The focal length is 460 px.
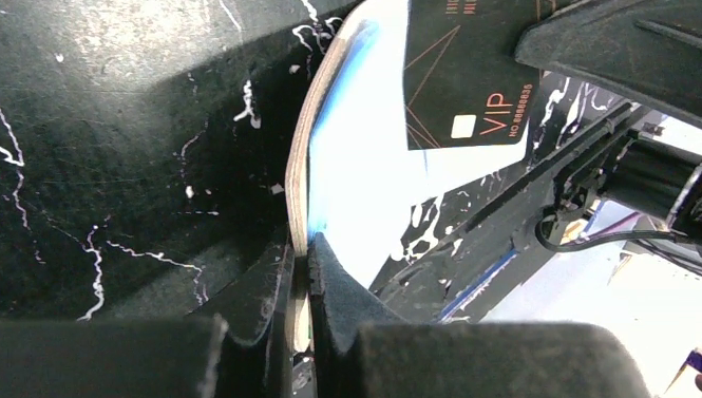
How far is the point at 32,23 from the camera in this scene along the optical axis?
88mm

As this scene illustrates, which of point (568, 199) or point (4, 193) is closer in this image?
point (4, 193)

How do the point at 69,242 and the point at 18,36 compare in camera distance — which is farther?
the point at 69,242

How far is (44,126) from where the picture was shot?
0.10 m

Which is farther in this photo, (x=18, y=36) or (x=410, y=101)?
(x=410, y=101)

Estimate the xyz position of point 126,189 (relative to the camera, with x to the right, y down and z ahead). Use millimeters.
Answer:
(-62, -3, 120)

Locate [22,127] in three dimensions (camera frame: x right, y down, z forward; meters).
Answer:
(-0.074, -0.016, 0.095)

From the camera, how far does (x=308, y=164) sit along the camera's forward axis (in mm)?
123

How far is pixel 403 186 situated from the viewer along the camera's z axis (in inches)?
8.37

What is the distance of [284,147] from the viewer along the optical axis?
0.15 m

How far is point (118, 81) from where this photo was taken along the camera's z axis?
0.11 metres

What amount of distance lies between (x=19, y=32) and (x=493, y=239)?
1.016 feet

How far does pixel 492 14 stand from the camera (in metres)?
0.16

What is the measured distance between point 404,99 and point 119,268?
0.12 metres

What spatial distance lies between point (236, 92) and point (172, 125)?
0.02 meters

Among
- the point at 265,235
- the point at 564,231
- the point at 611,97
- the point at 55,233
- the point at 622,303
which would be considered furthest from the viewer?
the point at 622,303

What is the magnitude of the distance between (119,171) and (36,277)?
0.04 m

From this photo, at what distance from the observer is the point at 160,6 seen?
0.10 m

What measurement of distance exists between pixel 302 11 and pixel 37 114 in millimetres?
78

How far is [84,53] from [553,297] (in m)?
0.57

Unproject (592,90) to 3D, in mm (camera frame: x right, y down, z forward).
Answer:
(170, -77, 336)

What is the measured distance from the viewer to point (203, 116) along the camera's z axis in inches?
5.00

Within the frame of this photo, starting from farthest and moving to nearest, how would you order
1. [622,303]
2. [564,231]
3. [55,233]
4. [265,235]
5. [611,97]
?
[622,303] → [564,231] → [611,97] → [265,235] → [55,233]
